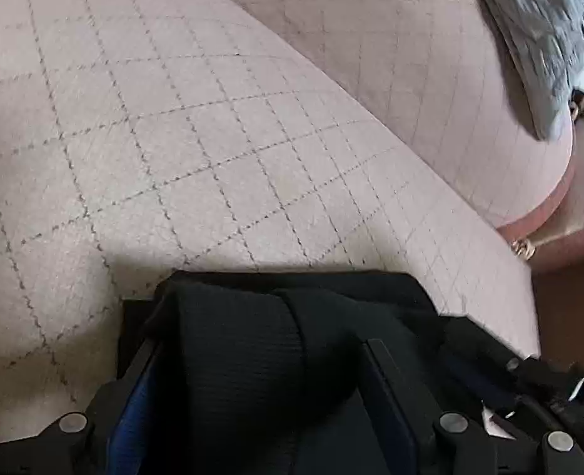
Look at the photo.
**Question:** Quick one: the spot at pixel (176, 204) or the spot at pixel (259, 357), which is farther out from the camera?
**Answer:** Looks like the spot at pixel (176, 204).

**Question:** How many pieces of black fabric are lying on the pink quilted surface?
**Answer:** There appears to be one piece of black fabric.

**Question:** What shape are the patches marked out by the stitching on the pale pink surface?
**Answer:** The stitching marks out diamond-like, four-sided patches.

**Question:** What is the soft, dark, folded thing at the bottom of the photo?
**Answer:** It is a piece of black cloth, possibly a garment.

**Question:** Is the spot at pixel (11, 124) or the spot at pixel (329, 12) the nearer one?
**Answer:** Pretty sure it's the spot at pixel (11, 124).

